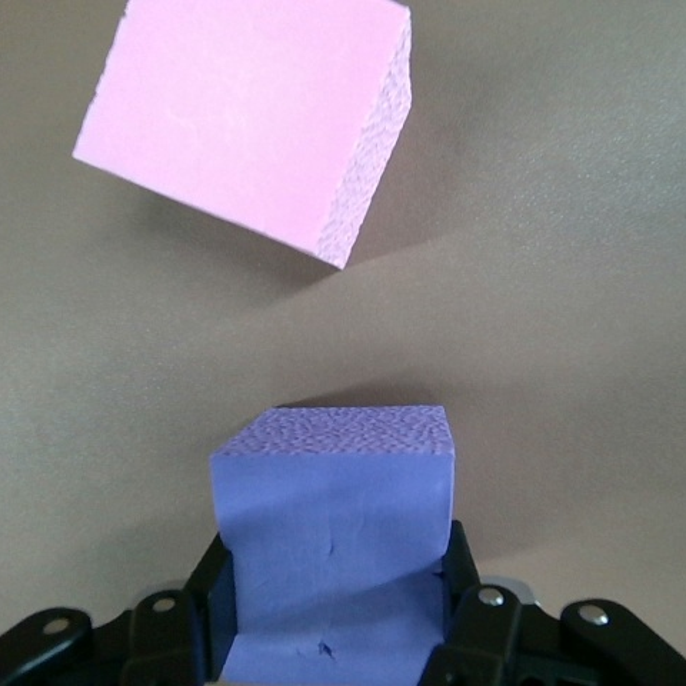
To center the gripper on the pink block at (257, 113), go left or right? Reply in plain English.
Left for the pink block at (257, 113).
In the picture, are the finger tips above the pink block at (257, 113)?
No.
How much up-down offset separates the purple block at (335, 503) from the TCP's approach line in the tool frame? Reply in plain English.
Moving 2.5 cm up aligns it.
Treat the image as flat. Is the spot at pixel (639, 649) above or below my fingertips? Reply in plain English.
The spot at pixel (639, 649) appears below the fingertips in the image.
